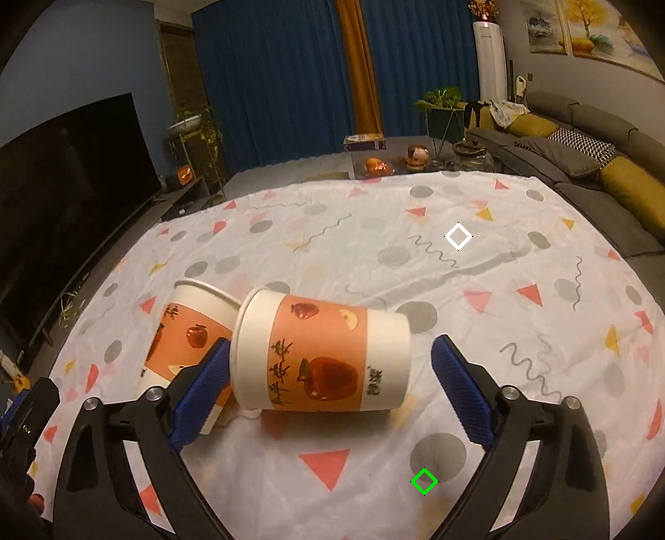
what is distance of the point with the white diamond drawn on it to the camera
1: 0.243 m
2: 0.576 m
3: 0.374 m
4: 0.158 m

1

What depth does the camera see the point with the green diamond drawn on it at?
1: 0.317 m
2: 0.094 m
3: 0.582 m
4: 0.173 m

2

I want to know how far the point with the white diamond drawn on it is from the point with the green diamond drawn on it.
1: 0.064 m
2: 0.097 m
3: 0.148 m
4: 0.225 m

4

